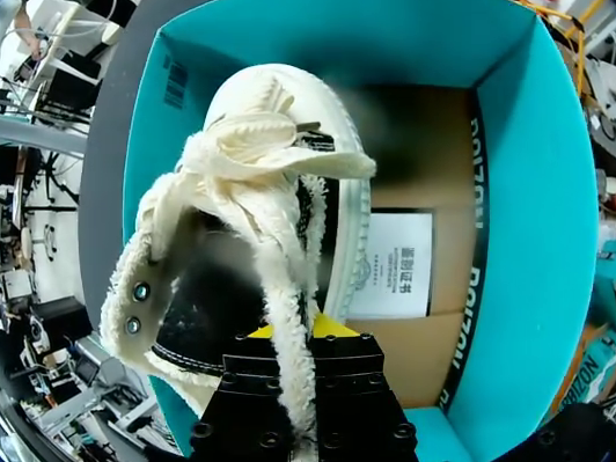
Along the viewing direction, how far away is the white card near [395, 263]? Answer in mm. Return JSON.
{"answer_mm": 236}

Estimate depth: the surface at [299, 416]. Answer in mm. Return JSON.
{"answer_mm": 58}

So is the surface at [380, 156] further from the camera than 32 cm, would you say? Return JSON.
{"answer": false}

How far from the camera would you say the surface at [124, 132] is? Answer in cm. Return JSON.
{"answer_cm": 31}

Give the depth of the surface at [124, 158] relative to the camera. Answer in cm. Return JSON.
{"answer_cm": 31}

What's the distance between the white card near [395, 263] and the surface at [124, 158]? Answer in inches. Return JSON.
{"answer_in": 17}

